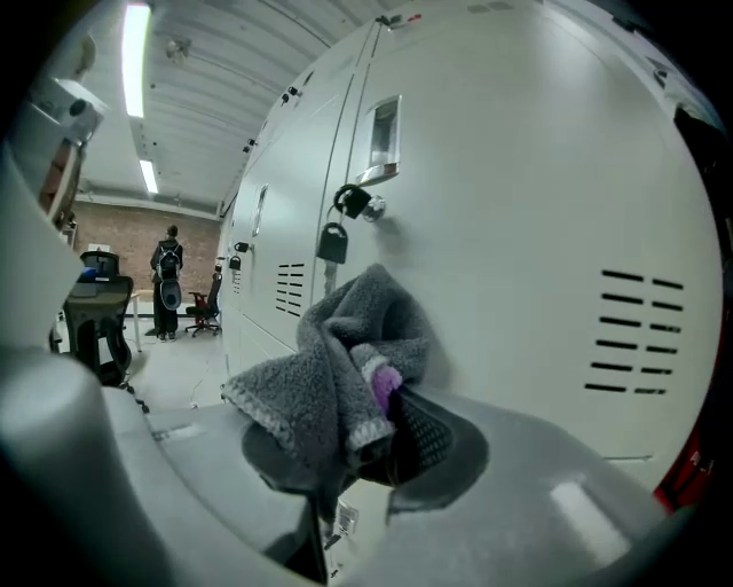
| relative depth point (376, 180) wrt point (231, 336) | -0.30 meters |
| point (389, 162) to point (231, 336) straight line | 0.56 meters |
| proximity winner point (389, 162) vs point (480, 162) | point (480, 162) |
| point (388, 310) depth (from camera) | 0.11 meters |
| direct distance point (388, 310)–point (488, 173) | 0.10 meters |
